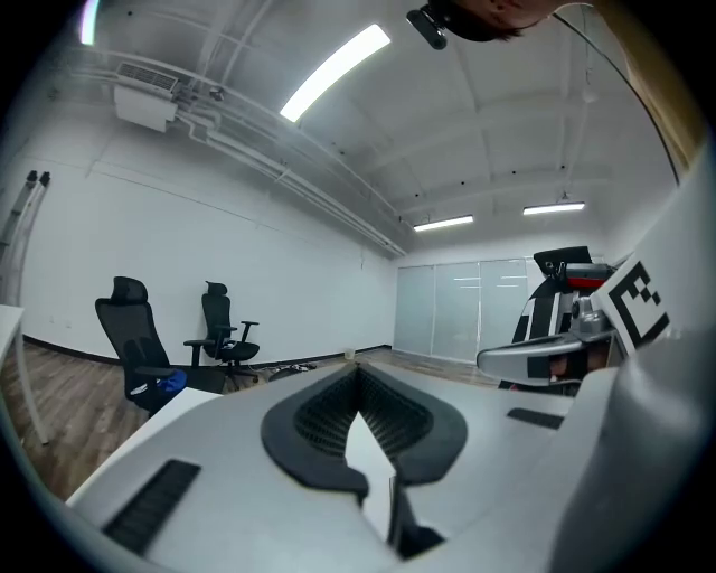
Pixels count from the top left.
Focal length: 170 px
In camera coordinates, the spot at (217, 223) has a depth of 5.7 ft.
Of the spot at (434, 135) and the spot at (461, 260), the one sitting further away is the spot at (461, 260).
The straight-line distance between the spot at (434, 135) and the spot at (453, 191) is 5.1 ft.
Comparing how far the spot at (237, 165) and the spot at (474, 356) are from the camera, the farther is the spot at (474, 356).
